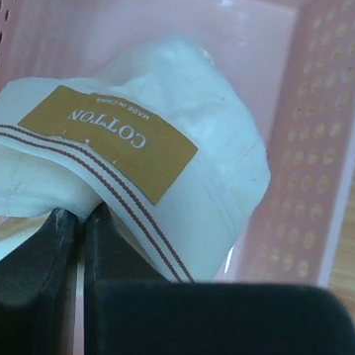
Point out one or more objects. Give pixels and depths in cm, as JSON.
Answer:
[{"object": "cream briefs", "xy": [162, 184], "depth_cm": 13.5}]

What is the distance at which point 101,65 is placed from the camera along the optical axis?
0.280 meters

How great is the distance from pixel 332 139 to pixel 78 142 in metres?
0.153

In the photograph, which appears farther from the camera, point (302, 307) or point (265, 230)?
point (265, 230)

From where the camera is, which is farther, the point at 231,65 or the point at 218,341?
the point at 231,65

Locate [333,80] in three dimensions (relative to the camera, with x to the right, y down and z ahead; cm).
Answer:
(8.5, -5.5, 25.2)

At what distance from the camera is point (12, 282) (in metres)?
0.074

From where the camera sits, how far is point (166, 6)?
0.944 ft

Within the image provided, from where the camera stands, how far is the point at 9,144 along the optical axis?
5.09 inches

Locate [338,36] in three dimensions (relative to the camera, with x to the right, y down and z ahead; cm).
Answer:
(8.9, -8.0, 25.4)

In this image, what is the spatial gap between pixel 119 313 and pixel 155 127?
4.41 inches

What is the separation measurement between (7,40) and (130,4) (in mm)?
87

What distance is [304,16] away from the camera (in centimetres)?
29.8

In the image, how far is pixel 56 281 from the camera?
7.6 centimetres

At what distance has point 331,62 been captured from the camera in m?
0.253

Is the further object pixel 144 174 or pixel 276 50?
pixel 276 50

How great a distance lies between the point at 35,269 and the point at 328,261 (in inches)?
6.81

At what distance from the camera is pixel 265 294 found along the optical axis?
0.116 feet
